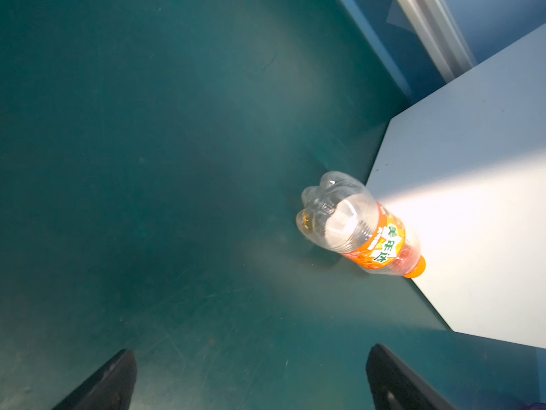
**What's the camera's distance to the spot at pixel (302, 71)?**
about 26.9 cm

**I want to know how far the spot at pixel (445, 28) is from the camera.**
about 31.2 cm

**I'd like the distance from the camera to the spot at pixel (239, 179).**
about 19.3 cm

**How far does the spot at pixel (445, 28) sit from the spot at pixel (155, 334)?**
about 43.3 cm

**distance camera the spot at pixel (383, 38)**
about 36.3 cm

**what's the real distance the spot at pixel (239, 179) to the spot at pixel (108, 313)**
about 12.6 cm

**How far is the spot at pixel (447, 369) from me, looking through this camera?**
about 33.0 cm

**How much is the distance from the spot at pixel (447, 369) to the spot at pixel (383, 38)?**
about 44.6 cm

